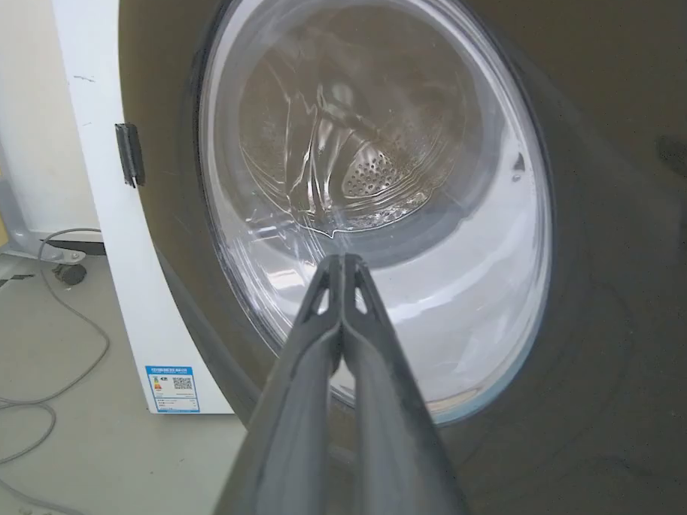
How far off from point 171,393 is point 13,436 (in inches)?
10.98

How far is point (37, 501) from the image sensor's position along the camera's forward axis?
20.14 inches

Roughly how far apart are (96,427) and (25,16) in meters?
0.851

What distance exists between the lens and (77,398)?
66.0 centimetres

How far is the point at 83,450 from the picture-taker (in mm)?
581

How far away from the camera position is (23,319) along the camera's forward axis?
0.821 meters

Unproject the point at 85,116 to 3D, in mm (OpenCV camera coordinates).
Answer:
(-266, -145, 368)

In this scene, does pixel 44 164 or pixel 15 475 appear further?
pixel 44 164

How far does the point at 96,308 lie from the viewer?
0.869 metres

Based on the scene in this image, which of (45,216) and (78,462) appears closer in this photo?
(78,462)

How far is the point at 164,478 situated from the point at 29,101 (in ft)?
2.881

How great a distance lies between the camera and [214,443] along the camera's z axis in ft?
1.983

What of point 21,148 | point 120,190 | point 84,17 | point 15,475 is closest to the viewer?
point 84,17

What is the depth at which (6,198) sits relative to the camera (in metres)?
0.888

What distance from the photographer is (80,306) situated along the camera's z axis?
871 millimetres

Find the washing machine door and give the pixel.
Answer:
(375, 209)

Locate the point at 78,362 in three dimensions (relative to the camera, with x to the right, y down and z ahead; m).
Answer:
(-0.526, 0.210, 0.729)
